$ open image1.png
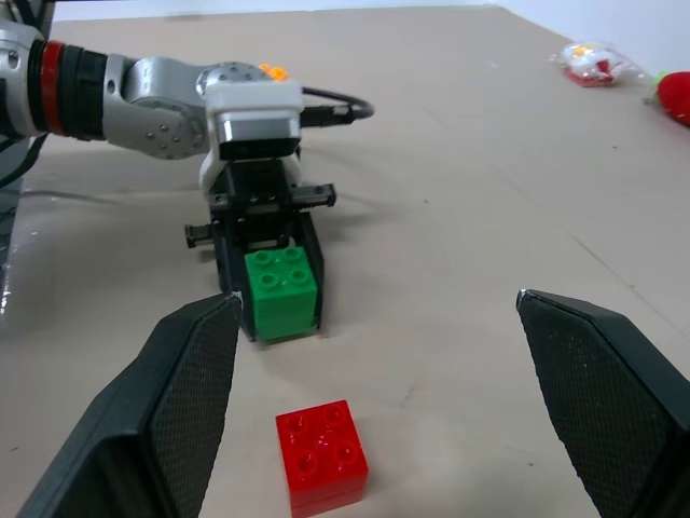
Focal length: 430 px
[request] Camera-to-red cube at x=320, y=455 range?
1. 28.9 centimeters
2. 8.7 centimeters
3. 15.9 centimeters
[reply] 3.
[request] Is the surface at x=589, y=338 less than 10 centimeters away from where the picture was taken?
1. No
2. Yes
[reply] 2.
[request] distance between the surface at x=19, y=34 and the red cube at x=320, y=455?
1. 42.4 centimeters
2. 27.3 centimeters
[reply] 2.
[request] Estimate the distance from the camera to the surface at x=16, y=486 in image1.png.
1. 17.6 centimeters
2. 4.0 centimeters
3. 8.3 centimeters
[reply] 1.
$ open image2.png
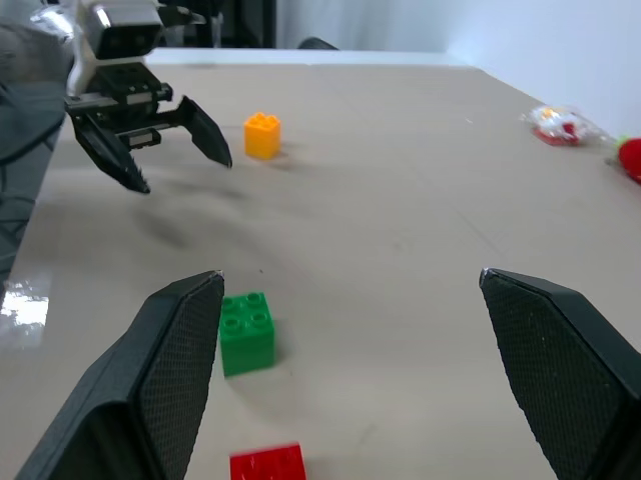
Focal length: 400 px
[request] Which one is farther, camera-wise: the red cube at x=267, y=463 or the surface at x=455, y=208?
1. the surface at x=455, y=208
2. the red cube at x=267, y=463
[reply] 1.
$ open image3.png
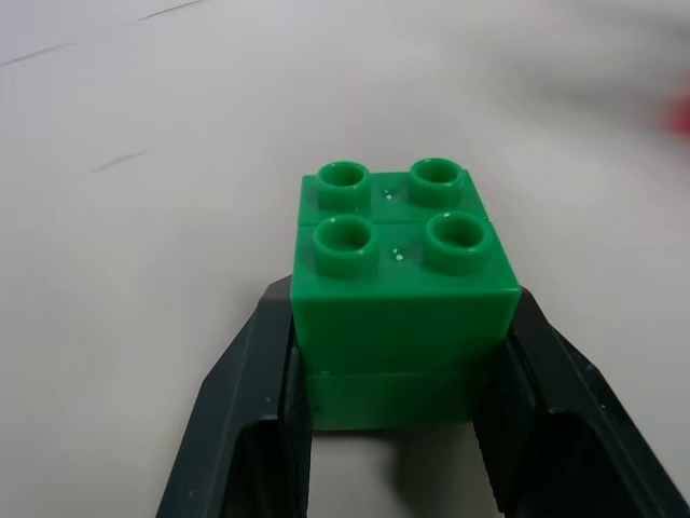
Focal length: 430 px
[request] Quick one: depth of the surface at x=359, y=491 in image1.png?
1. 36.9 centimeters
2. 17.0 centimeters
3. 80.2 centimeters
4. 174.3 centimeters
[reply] 2.
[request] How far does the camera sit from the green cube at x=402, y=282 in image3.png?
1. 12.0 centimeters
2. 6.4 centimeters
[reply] 2.
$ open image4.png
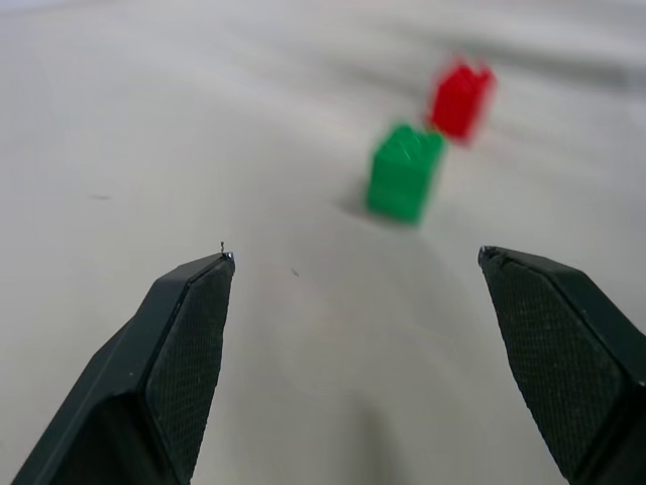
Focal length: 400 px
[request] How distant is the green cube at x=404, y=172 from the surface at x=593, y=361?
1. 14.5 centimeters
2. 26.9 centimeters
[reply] 1.
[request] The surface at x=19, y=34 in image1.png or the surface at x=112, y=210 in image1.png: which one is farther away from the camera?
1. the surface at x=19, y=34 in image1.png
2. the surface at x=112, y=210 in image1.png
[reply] 2.
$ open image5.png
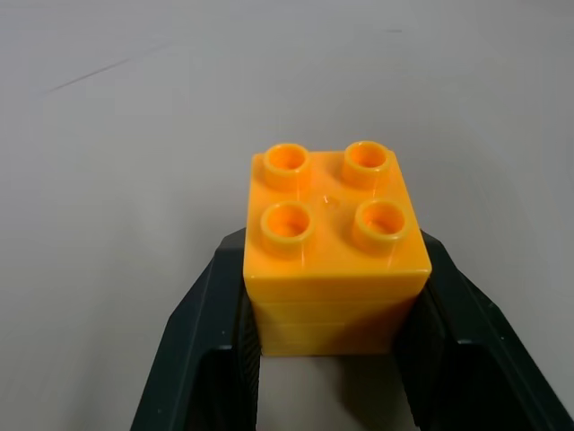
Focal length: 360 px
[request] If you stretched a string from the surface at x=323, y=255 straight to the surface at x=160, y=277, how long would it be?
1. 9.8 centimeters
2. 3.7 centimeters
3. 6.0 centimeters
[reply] 3.
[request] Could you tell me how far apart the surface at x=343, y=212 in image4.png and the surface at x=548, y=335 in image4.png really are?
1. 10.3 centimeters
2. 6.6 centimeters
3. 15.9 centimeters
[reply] 3.
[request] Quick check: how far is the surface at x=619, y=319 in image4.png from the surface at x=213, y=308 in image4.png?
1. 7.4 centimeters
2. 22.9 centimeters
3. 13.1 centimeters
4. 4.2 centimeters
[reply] 1.
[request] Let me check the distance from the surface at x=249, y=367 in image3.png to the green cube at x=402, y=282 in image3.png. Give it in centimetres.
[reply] 2.6 centimeters.
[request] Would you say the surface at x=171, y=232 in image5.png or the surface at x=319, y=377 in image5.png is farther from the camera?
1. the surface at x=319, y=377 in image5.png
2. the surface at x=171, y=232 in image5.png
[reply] 2.
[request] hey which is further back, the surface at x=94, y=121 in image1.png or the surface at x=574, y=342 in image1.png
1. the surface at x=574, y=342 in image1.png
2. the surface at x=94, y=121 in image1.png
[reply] 2.
